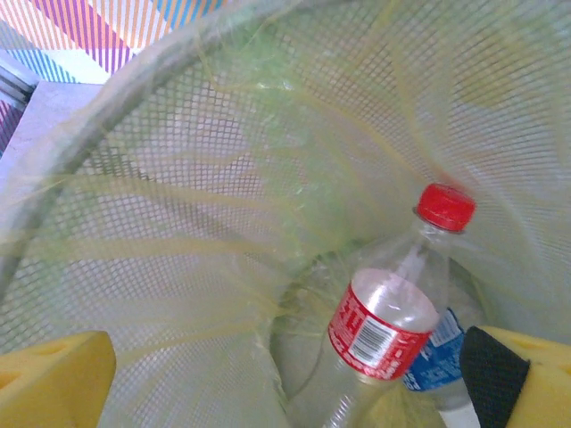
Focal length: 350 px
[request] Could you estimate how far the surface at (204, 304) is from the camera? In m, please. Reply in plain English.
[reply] Seen from the camera, the surface at (204, 304) lies at a depth of 0.227 m.
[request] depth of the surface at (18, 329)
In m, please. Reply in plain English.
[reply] The range from the camera to the surface at (18, 329) is 0.129 m.
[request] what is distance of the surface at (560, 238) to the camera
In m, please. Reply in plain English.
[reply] The surface at (560, 238) lies at roughly 0.165 m from the camera.
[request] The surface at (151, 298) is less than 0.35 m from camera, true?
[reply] yes
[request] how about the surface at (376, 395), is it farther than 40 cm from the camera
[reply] no
